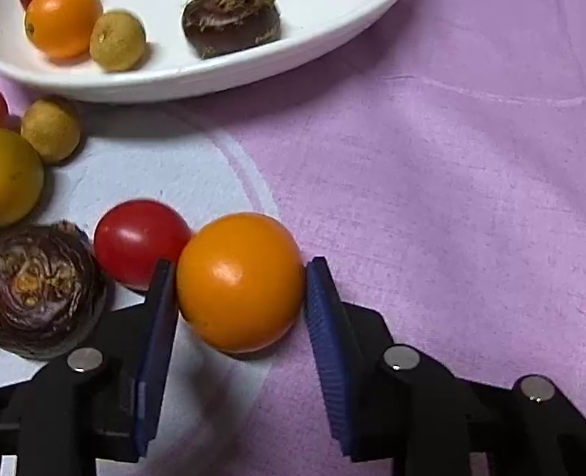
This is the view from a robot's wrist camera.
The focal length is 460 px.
real distance the spot at (24, 43) to the spot at (58, 280) = 6.2 inches
the spot at (329, 113) depth value = 6.9 inches
estimated depth of the spot at (58, 280) = 4.8 inches
line length the spot at (581, 181) to the spot at (329, 113) = 4.1 inches
